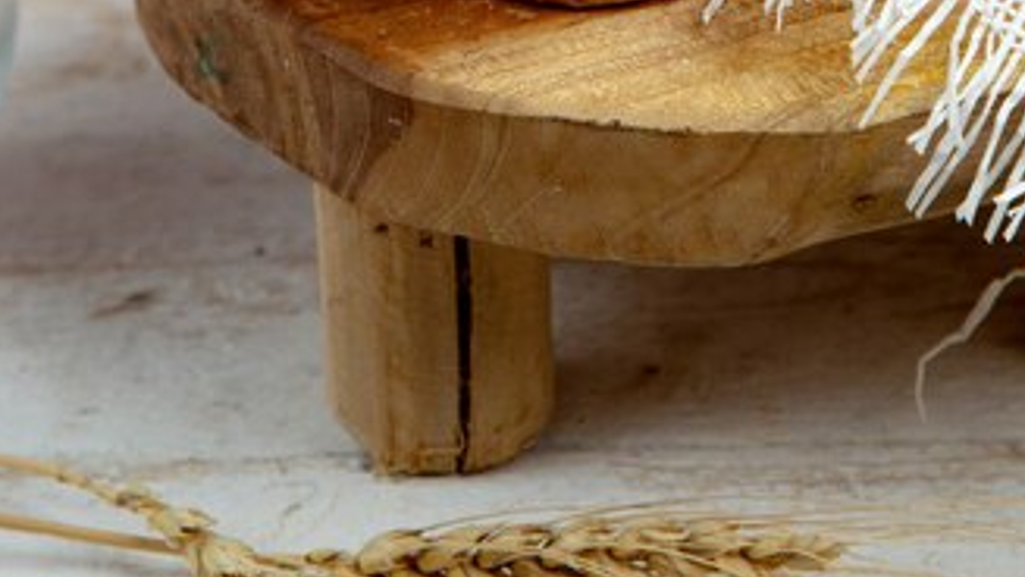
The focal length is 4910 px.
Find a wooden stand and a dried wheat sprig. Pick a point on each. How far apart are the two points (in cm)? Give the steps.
Wooden stand: pixel (490, 127), depth: about 65.2 cm
Dried wheat sprig: pixel (578, 562), depth: about 66.3 cm
Gap in the image plane: about 6.1 cm
Depth gap = 66.3 - 65.2 = 1.1 cm
Straight-line distance = sqrt(gap in the image plane^2 + depth gap^2) = sqrt(6.1^2 + 1.1^2) = 6.2 cm
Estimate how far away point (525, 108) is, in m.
0.651
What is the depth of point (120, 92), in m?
0.794
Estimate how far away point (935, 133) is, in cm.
65.8
